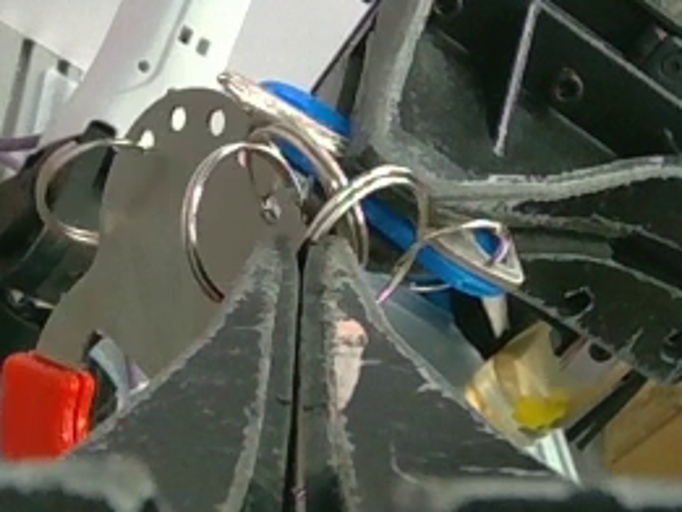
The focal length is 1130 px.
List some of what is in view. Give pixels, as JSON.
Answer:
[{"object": "keyring", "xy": [239, 210]}]

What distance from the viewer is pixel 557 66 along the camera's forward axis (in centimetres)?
22.5

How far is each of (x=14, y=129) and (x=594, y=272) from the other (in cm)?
56.4

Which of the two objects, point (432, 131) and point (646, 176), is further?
point (646, 176)

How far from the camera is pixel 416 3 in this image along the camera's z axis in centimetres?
20.2

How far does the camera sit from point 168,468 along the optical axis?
0.260ft

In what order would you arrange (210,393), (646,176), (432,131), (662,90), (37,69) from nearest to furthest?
1. (210,393)
2. (432,131)
3. (646,176)
4. (662,90)
5. (37,69)

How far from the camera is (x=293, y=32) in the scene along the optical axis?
80.9cm

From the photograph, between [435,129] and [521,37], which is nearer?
[435,129]

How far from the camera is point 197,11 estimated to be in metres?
0.516

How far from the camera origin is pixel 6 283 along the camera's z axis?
0.482 meters

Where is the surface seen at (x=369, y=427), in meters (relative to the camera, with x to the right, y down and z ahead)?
(0.002, 0.013, 0.087)

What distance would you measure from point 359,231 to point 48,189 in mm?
337

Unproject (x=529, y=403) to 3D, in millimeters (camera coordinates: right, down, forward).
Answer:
(142, 110, 881)

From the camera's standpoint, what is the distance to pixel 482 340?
0.938 m

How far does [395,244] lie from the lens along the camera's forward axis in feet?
0.541

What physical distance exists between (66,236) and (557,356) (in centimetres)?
49.7
